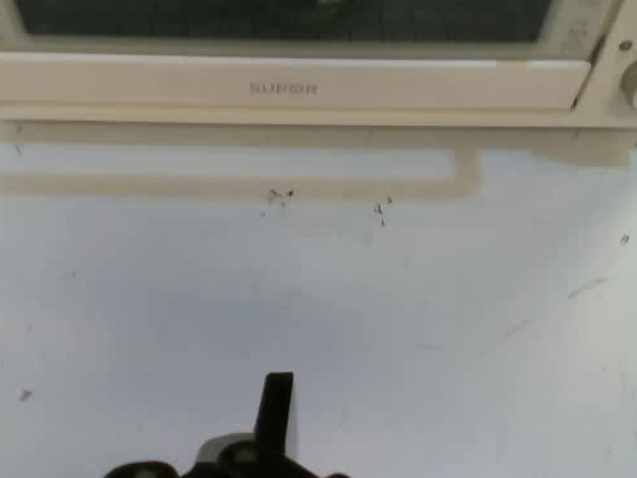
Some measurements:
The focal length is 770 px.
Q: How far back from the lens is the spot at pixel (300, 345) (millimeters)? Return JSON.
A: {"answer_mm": 470}
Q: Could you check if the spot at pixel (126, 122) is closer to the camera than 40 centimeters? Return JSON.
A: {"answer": false}
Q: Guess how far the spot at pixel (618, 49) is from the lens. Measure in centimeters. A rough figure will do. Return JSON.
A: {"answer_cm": 49}
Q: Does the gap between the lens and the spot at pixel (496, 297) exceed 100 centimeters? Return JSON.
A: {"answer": false}
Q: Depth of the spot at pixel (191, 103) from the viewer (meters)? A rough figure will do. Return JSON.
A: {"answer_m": 0.53}
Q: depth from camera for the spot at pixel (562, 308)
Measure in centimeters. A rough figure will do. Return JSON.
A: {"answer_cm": 49}
